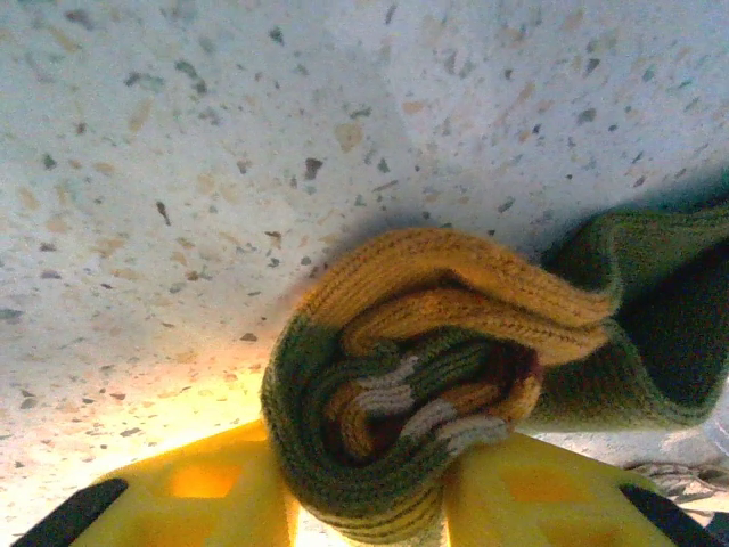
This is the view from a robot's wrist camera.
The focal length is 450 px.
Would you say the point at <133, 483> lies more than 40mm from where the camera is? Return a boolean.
True
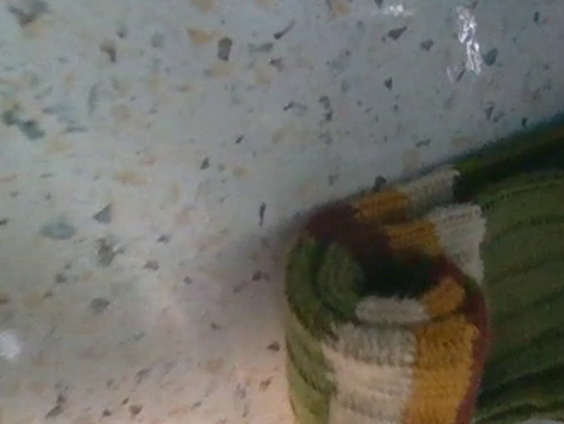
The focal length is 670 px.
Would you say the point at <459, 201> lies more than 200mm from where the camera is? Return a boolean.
False
